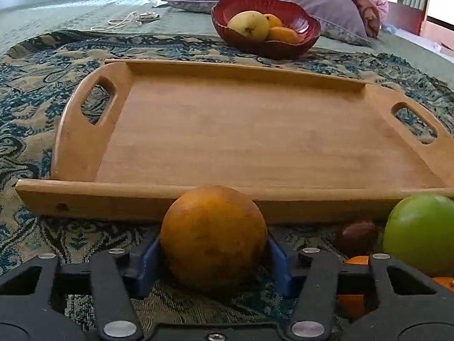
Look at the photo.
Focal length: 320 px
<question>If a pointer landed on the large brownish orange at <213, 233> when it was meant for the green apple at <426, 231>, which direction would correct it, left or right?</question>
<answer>Right.</answer>
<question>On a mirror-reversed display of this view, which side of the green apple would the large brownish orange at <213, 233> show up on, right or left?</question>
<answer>Right.</answer>
